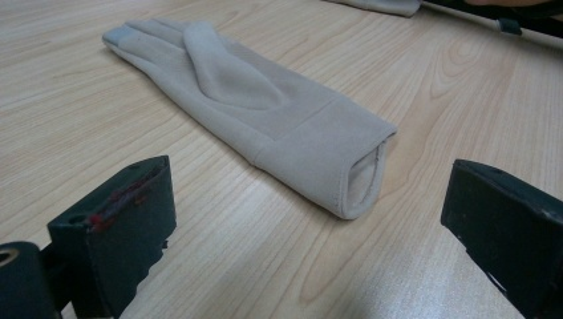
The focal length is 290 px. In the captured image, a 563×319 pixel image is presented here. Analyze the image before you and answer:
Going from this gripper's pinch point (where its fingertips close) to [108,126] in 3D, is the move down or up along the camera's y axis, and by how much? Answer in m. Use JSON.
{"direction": "up", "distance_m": 0.027}

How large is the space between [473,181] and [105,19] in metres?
0.34

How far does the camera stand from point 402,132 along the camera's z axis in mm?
193

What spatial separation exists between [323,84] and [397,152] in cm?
8.2

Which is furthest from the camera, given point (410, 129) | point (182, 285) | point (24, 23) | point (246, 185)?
point (24, 23)

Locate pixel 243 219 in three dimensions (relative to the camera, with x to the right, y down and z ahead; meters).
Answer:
(-0.018, 0.029, 0.137)

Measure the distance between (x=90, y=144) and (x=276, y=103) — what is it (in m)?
0.11

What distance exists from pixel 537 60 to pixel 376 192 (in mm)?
270

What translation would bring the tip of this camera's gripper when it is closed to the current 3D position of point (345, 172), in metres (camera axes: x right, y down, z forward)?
(0.023, -0.001, 0.032)

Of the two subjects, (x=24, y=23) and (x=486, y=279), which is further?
(x=24, y=23)

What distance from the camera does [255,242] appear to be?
5.11 inches

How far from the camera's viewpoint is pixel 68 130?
17.0 centimetres

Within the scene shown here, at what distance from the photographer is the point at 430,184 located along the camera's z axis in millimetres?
162

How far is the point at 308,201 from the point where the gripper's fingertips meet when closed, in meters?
0.04

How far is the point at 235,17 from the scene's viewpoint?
1.001ft

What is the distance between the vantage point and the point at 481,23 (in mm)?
350

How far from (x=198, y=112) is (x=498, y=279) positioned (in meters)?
0.17

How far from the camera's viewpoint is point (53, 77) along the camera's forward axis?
0.677 feet

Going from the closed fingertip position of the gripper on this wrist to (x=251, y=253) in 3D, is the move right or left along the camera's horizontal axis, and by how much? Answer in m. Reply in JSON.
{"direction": "left", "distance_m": 0.023}

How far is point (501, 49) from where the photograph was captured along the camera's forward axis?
29.9 cm

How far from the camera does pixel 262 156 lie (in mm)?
159

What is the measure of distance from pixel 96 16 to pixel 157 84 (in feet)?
0.50

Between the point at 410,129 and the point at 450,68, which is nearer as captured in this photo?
the point at 410,129

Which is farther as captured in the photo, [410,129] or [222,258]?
[410,129]

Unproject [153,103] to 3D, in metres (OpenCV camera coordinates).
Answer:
(-0.087, -0.038, 0.195)

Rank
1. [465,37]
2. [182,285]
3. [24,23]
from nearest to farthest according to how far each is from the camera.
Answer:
[182,285] < [24,23] < [465,37]

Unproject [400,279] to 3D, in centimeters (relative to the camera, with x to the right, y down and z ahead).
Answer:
(5.1, 5.1, 12.2)
